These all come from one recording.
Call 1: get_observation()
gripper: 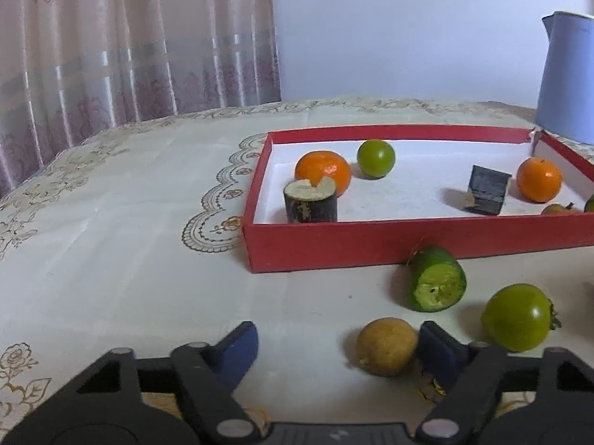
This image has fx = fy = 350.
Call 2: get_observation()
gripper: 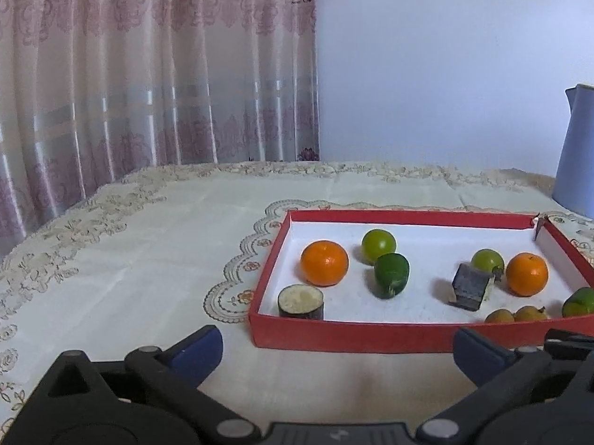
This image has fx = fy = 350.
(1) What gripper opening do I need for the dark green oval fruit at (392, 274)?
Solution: 3.0 cm.
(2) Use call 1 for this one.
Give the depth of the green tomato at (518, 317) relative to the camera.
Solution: 13.8 cm.
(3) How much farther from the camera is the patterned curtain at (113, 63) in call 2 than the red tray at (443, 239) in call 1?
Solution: 45.9 cm.
